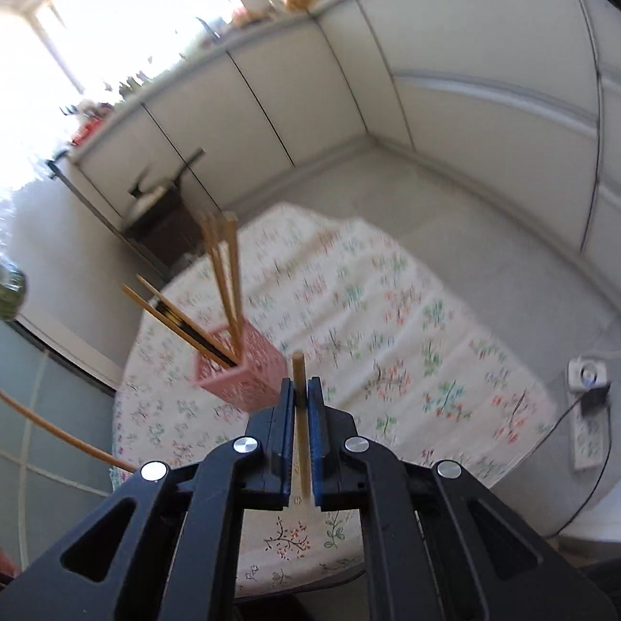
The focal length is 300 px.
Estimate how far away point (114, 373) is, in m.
0.597
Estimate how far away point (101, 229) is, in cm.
95.1
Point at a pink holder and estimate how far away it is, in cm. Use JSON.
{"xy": [249, 384], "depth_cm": 32.0}
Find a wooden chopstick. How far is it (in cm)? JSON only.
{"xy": [204, 335], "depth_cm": 33.9}
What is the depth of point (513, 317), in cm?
52.9
